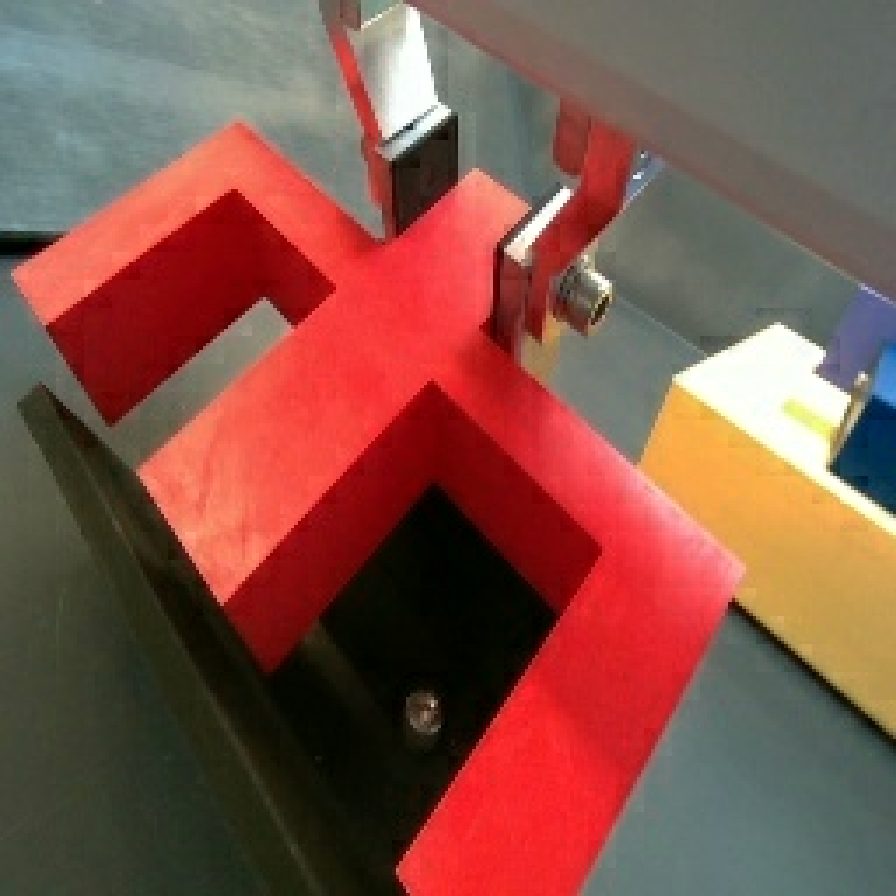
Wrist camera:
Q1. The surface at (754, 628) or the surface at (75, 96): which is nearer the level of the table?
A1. surface at (754, 628)

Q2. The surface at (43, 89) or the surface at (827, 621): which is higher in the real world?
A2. surface at (43, 89)

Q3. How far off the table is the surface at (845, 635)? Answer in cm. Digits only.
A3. 1.9

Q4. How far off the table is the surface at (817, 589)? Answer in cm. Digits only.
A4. 2.5

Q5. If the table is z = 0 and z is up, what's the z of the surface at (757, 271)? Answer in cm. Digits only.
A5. 6.6

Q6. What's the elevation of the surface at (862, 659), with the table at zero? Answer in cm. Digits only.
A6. 1.7

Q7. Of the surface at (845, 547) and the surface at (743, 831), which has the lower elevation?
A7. surface at (743, 831)

